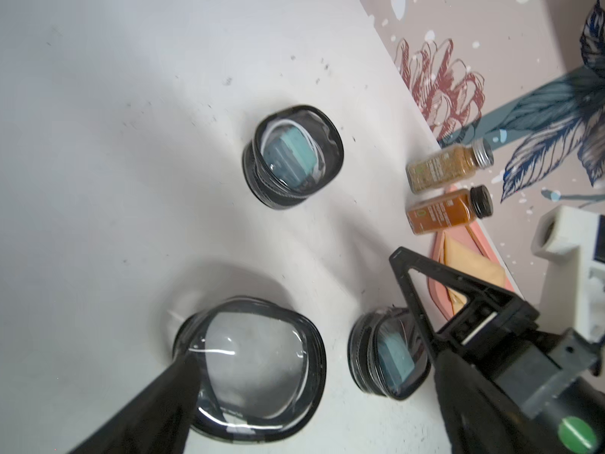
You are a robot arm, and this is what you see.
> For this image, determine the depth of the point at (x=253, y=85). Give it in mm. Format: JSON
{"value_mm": 259}
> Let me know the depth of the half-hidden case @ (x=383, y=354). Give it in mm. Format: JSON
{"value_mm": 254}
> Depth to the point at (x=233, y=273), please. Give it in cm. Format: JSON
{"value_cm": 20.8}
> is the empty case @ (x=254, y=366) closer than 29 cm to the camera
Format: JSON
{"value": true}
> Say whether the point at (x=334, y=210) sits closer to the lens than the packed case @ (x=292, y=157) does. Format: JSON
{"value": false}
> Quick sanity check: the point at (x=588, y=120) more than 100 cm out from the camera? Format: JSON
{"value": false}
